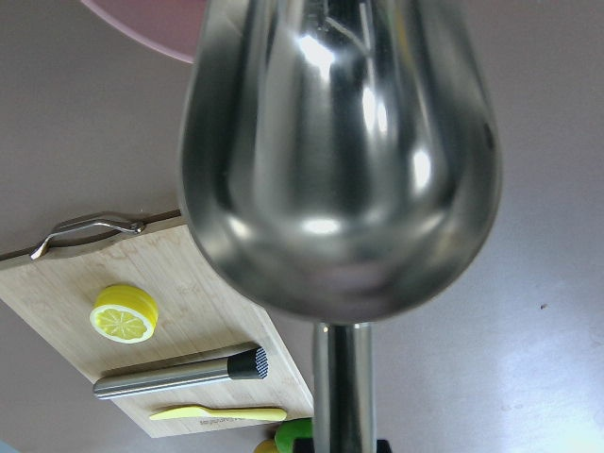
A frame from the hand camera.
Input: Tell me how far into the scene the surface at column 250, row 96 sits, measured from the camera. Round it. Write numbers in words.
Output: Twelve centimetres.
Input: Compute the depth of the surface at column 3, row 163 in camera coordinates. Round it. Write numbers in words.
Output: Thirty-five centimetres.
Input: depth from camera for the surface at column 303, row 233
Round it. Write numbers in words.
Output: Eleven centimetres.
Input: Compute the norm of the vector from the surface at column 60, row 226 to the surface at column 194, row 239. Round it. Write numbers in words.
Output: Thirty-two centimetres.
Input: Estimate depth: the surface at column 118, row 375. Round it. Write numbers in words.
Output: Fifty centimetres.
Input: I want to know how far the surface at column 194, row 239 is from the camera. Round it. Write numbers in words.
Output: Thirteen centimetres.
